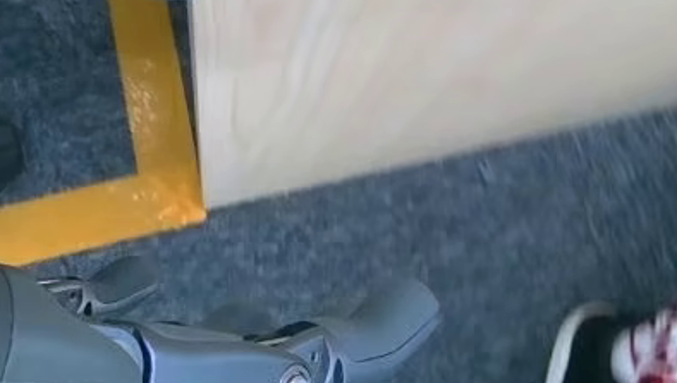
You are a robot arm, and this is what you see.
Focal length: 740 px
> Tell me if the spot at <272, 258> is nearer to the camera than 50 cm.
no
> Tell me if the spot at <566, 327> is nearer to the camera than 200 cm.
yes
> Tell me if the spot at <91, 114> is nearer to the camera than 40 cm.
no
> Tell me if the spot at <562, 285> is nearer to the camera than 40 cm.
no
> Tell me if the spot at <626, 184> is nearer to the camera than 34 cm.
no
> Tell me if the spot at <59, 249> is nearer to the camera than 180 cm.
yes
